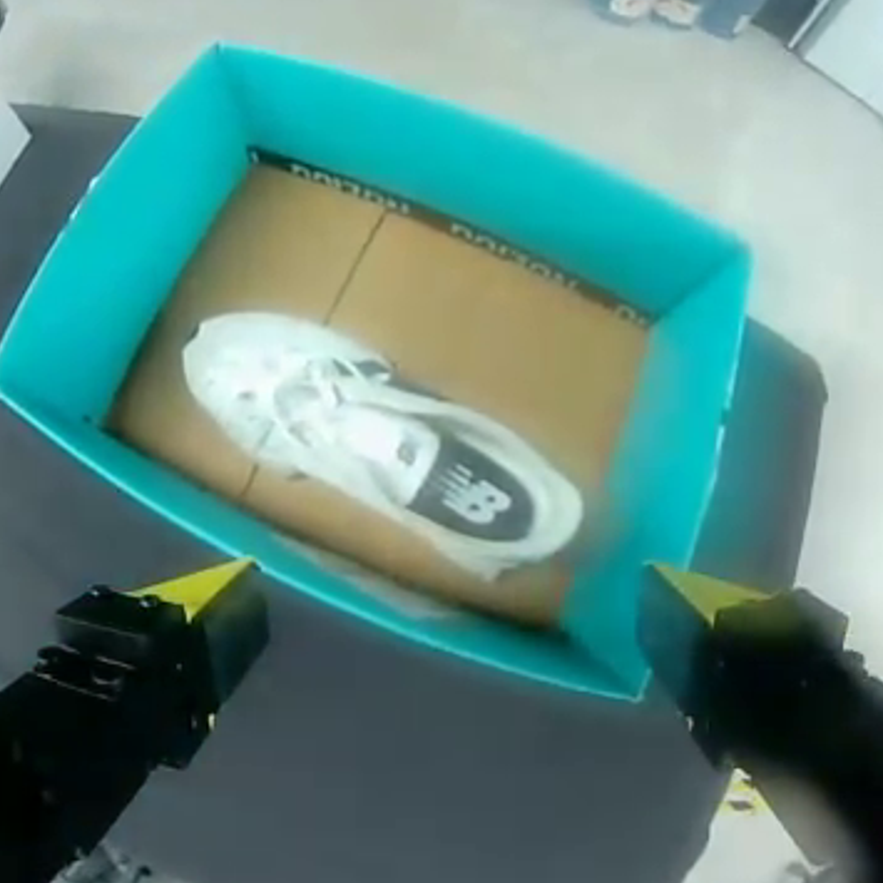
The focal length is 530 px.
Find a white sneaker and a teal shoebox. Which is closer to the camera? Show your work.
White sneaker: pixel (302, 396), depth ≈ 30.9 cm
Teal shoebox: pixel (555, 205), depth ≈ 34.8 cm
Depths: 30.9 < 34.8
Answer: white sneaker
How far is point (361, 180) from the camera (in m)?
0.41
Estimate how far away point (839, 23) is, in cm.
151.5
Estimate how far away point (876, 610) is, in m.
1.15
